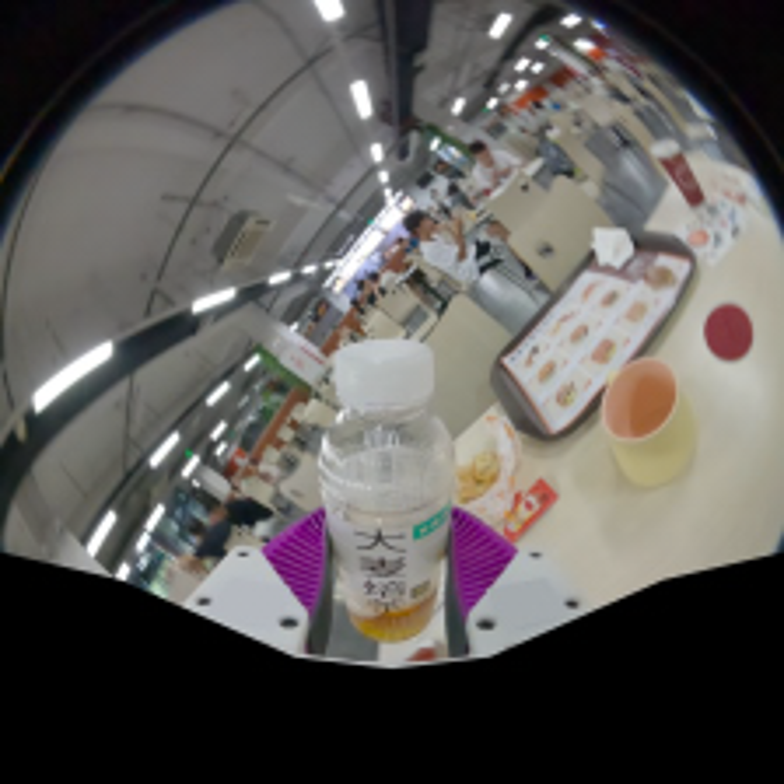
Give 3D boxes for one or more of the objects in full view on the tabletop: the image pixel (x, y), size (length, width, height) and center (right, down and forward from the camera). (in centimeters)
food in paper wrapper: [502, 463], [12.4, 8.6, 5.9], [14.4, 10.9, 38.7] cm

